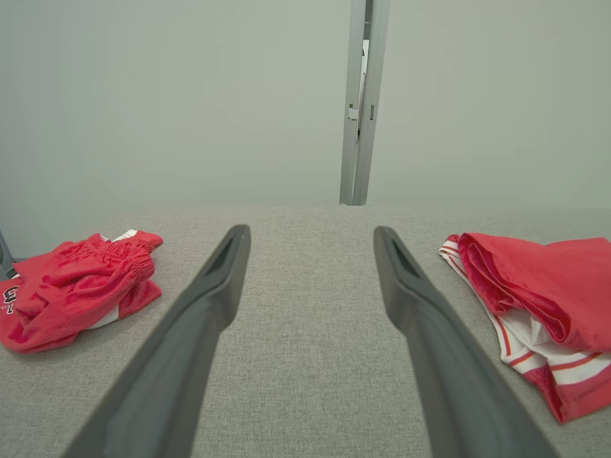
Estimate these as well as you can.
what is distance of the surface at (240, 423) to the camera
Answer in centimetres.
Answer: I'd estimate 21.9 centimetres.
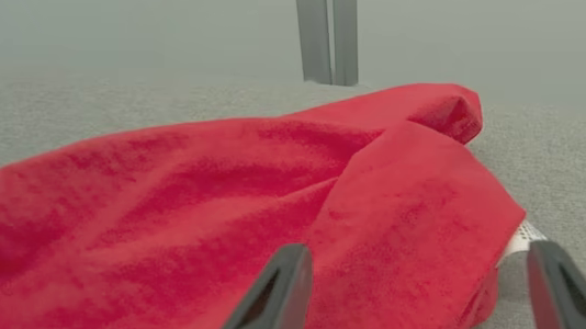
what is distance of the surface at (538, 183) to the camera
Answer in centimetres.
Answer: I'd estimate 28.0 centimetres.
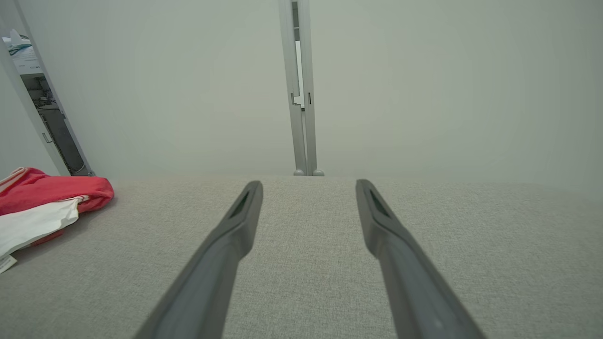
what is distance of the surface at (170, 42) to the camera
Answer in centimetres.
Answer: I'd estimate 74.3 centimetres.
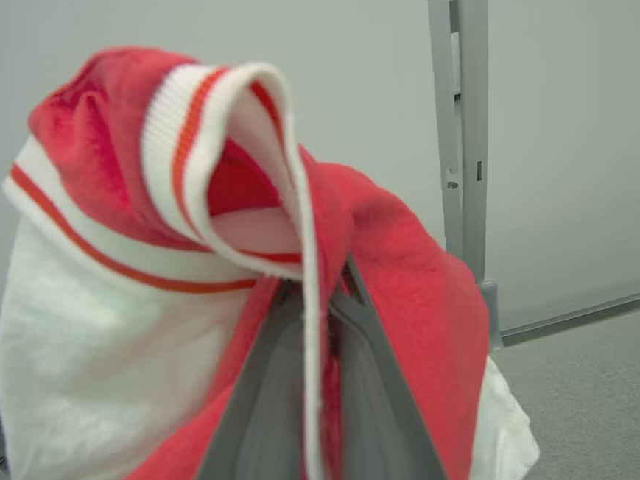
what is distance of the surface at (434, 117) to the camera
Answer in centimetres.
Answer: I'd estimate 54.5 centimetres.
